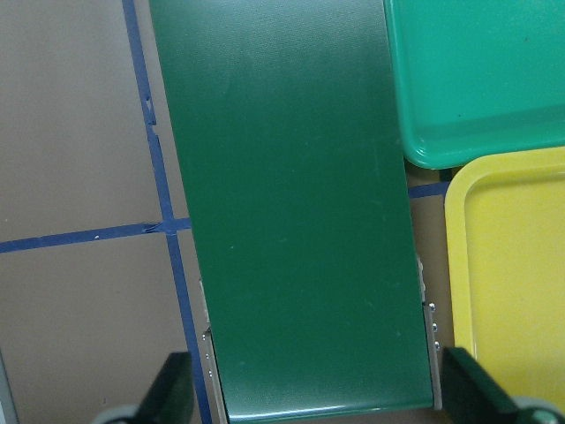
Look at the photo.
1. Between the point at (438,54) and the point at (166,64), which is nearer the lens?
point at (166,64)
